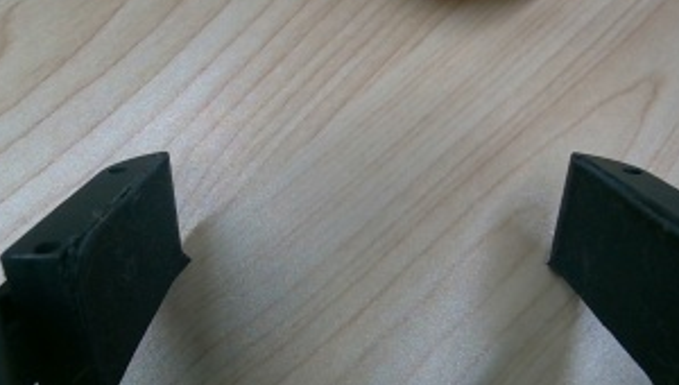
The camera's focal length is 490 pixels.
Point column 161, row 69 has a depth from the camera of 12.5cm.
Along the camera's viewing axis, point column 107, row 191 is 8.0cm out.
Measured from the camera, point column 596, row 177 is 8.4cm away.
